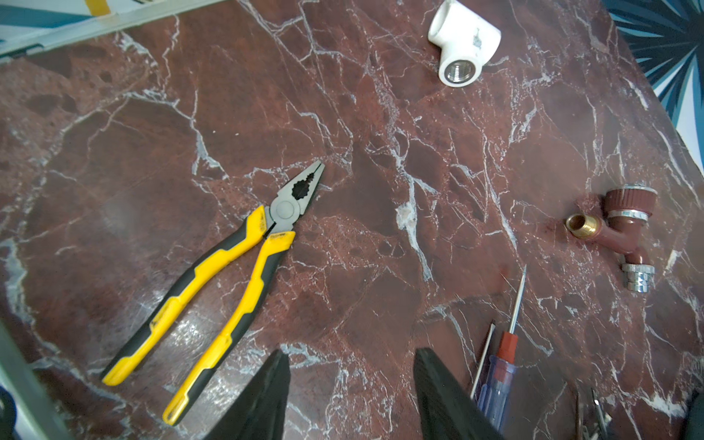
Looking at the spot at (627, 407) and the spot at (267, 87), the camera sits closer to the spot at (267, 87).
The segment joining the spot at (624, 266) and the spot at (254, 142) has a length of 412 millimetres.
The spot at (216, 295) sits 170 millimetres from the camera.
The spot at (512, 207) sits 256 millimetres from the camera.
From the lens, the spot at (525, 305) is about 241 millimetres away.
